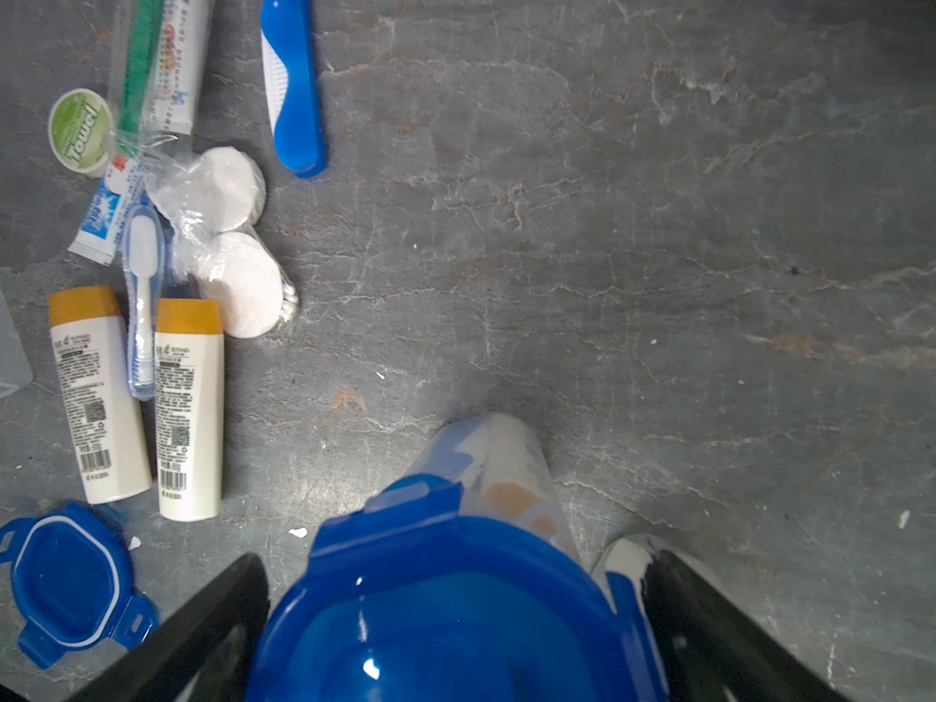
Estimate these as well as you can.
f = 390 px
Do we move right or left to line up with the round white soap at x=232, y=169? Confirmed: left.
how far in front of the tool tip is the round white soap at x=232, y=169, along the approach 17.9 cm from the fingertips.
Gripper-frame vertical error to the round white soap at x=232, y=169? Offset is 7.4 cm up.
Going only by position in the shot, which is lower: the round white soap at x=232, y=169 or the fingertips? In the shot, the fingertips appear lower than the round white soap at x=232, y=169.
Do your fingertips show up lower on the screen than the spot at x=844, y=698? No.
